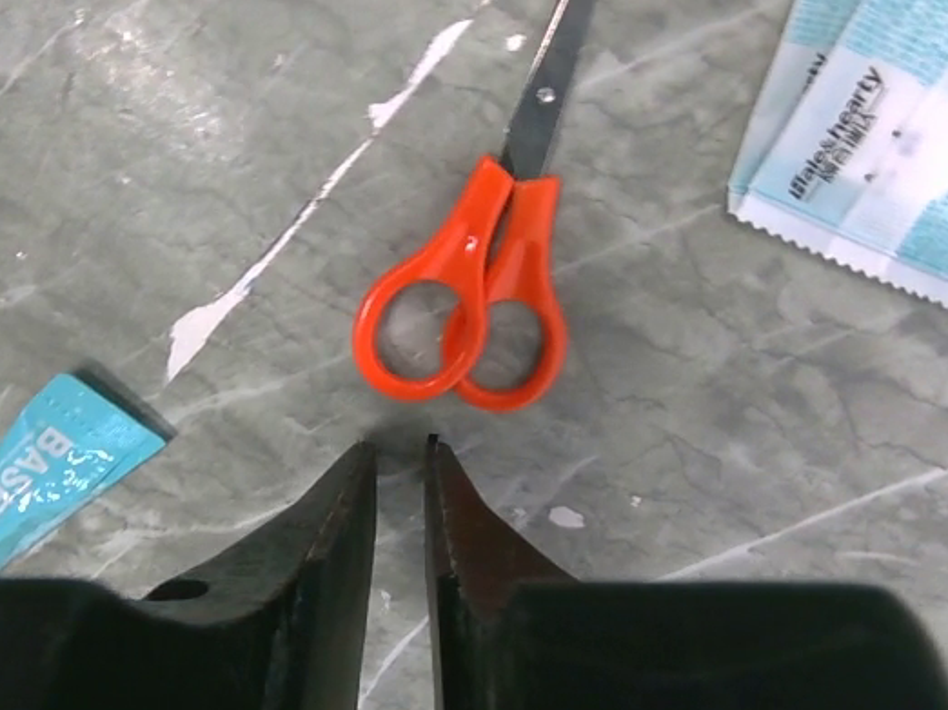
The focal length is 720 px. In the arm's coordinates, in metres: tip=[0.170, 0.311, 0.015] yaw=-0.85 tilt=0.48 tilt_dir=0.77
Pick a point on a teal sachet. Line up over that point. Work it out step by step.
Teal sachet: pixel (2, 485)
Going straight down, the gripper lands at: (398, 456)
Gap right in the image ≈ -0.081 m
Gap up in the image ≈ -0.004 m
Image right, in the arm's axes = (cos(yaw), sin(yaw)) = (cos(-0.85), sin(-0.85)) = (0.660, -0.751)
Image up, in the arm's axes = (-sin(yaw), cos(yaw)) = (0.751, 0.660)
Move = gap right * image right + gap up * image up = -0.081 * (0.660, -0.751) + (-0.004) * (0.751, 0.660) = (-0.056, 0.058) m
Target = tip + move = (0.170, 0.311) + (-0.056, 0.058) = (0.114, 0.369) m
Distance to move = sqrt((-0.056)^2 + 0.058^2) = 0.081 m
Lined up already (within 0.02 m)? 0.081 >= 0.02, so no
